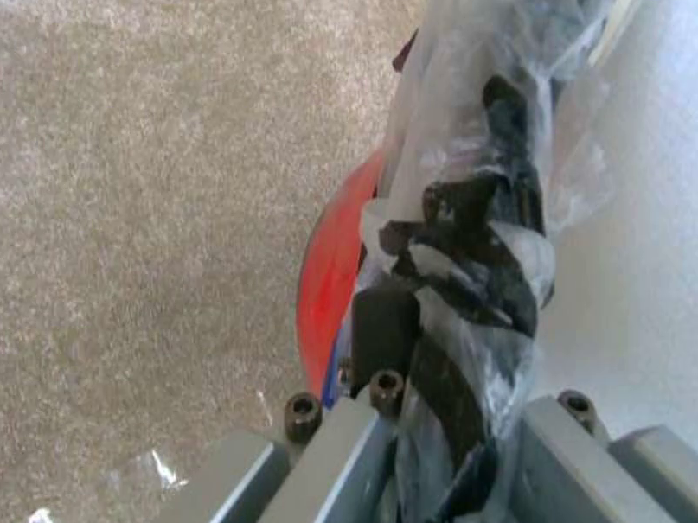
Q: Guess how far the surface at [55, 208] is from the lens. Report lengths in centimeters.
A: It's roughly 36.7 centimeters from the lens.
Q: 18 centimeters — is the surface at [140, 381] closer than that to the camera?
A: no
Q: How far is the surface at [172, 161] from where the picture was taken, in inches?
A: Maybe 16.1 inches.
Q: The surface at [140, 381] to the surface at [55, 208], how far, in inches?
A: It comes to 5.2 inches.
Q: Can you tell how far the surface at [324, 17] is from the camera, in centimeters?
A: Estimated at 50.5 centimeters.
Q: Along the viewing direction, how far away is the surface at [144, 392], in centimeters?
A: 35.6 centimeters or so.
